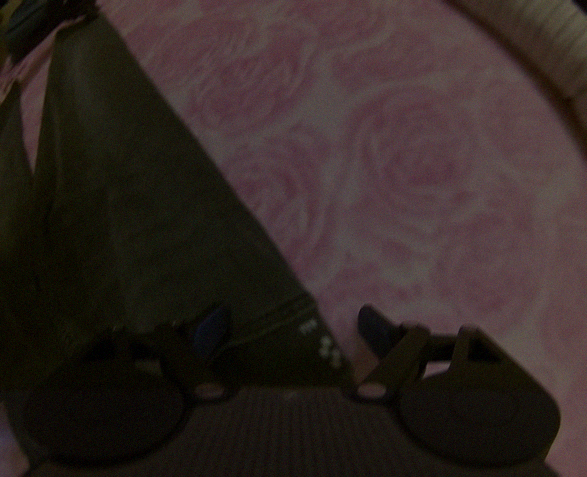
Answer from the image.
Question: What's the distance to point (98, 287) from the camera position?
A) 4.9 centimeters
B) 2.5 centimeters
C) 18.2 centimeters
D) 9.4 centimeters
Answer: C) 18.2 centimeters

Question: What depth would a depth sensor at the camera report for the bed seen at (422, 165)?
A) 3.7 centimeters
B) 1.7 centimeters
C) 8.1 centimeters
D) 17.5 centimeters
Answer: D) 17.5 centimeters

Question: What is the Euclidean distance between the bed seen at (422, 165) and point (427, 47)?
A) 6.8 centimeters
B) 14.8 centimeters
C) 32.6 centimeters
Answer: B) 14.8 centimeters

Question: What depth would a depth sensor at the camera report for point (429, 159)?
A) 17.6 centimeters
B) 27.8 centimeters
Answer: A) 17.6 centimeters

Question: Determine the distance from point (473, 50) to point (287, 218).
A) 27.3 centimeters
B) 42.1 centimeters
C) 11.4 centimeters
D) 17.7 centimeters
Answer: A) 27.3 centimeters

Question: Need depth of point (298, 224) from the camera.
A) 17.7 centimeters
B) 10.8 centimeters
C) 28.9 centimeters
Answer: A) 17.7 centimeters

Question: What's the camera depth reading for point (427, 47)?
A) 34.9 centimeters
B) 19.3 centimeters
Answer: B) 19.3 centimeters

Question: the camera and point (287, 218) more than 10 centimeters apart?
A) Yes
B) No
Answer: A) Yes

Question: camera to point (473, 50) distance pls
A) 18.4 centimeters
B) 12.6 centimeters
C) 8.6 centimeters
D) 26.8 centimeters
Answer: A) 18.4 centimeters

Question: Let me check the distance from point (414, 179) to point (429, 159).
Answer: 2.3 centimeters

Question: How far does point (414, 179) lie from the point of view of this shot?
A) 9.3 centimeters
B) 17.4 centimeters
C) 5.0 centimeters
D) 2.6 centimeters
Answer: B) 17.4 centimeters

